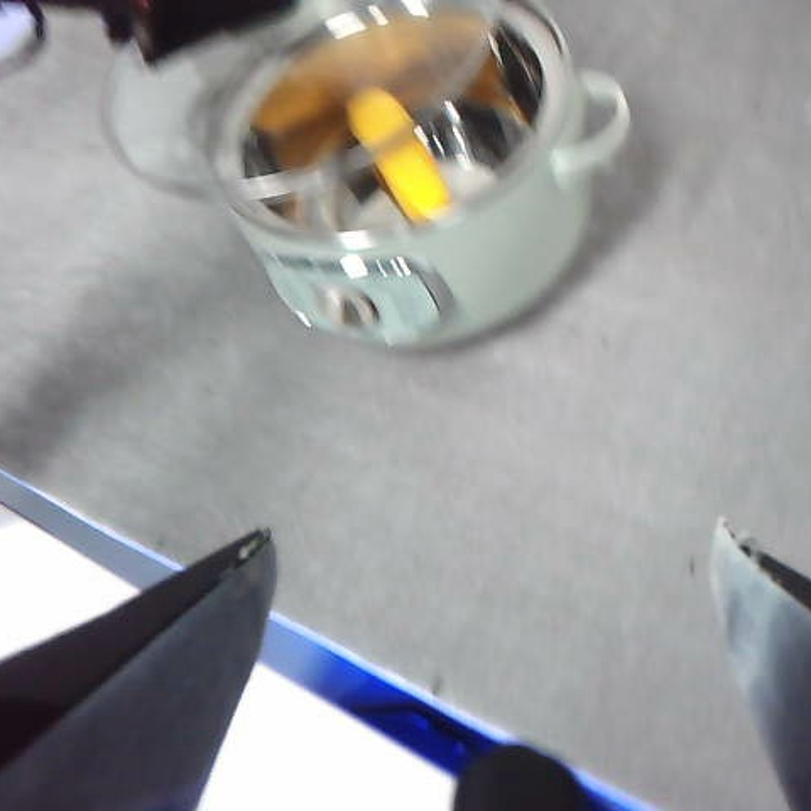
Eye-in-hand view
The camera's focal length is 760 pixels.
The corn lies to the gripper's left.
For pointing at the corn, the required shift in the wrist image is up.
Along the camera's viewing axis, the corn is 515mm out.
